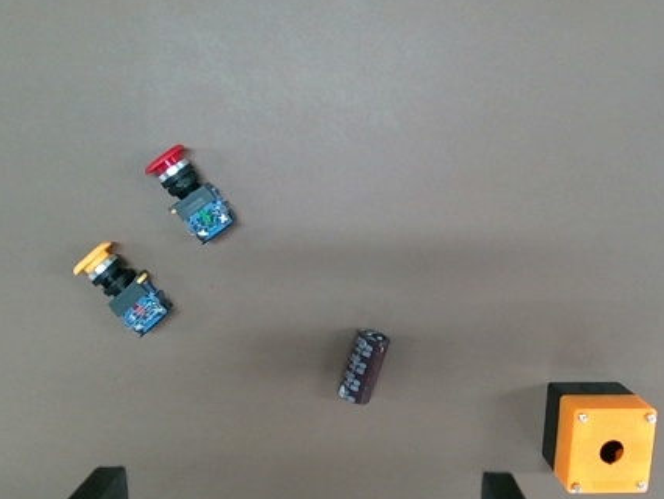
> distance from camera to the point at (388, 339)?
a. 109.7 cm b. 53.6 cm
b.
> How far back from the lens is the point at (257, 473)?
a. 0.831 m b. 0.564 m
b.
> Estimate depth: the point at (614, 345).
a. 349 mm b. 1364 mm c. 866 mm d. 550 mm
d.
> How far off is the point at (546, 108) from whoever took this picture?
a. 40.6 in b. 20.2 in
b.
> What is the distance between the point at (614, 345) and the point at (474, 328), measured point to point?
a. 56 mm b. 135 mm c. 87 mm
b.
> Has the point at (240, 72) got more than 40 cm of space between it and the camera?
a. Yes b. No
a.
